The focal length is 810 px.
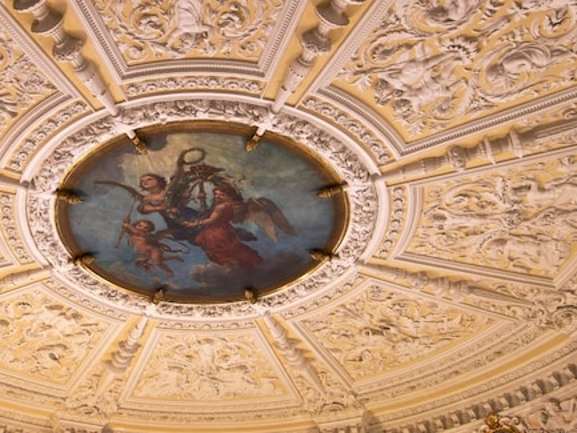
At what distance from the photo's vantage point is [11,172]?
29.5ft

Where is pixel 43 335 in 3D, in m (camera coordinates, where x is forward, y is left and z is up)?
(11.20, 3.45, -1.66)

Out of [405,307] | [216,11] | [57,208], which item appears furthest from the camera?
[405,307]

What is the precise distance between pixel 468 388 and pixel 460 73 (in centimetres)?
550

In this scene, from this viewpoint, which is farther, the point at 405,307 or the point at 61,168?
the point at 405,307

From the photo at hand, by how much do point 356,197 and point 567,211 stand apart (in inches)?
96.1

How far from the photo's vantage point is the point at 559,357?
11538 millimetres

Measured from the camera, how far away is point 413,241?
1041cm

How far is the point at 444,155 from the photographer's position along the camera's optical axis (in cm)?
937

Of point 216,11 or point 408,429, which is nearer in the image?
point 216,11

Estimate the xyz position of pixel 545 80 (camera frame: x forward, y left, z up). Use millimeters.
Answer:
(8552, -2611, 1407)

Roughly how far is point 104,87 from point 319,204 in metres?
3.06

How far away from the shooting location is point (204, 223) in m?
10.00

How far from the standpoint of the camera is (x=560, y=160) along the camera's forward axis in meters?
9.29

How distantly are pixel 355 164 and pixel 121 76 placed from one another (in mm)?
2898

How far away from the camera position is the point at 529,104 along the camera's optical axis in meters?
8.79

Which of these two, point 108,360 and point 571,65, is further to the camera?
point 108,360

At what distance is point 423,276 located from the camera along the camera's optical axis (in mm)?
10817

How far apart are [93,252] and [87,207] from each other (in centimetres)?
75

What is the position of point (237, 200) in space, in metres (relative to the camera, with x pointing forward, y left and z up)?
(9.79, 0.63, 0.20)

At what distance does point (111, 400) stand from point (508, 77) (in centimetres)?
760

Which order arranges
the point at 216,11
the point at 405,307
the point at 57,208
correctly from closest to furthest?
the point at 216,11
the point at 57,208
the point at 405,307

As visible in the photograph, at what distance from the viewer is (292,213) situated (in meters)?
10.0
